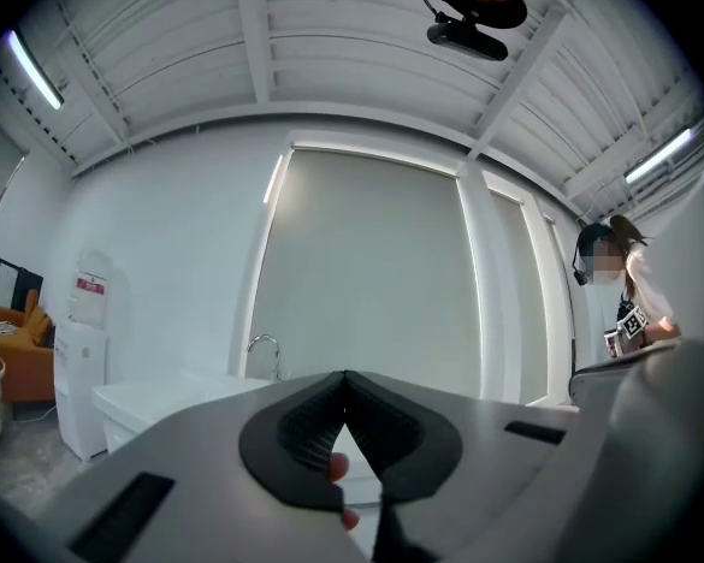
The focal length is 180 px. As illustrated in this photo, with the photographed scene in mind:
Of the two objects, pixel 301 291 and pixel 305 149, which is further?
pixel 305 149

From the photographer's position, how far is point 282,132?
3.851 feet

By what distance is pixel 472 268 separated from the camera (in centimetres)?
122.9

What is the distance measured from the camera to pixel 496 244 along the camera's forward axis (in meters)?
1.162

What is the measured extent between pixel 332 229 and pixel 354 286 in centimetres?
40.7

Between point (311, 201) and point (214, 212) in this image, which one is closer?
point (214, 212)

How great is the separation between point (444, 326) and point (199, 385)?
1.346 m

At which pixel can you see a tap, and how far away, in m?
[277, 353], 0.716 m

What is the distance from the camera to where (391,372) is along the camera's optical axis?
3.115 ft

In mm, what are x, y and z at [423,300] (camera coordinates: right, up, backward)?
(445, -116, -1097)

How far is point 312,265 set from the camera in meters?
1.063

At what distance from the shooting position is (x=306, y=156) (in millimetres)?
1310

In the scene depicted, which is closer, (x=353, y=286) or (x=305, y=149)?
(x=353, y=286)

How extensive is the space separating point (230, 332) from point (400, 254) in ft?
3.512

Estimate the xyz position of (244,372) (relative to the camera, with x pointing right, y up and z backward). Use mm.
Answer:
(-581, -497, -832)

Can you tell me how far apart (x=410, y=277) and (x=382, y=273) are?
19.3cm

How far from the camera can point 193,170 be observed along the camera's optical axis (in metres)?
0.975

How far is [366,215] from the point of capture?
121.0 centimetres
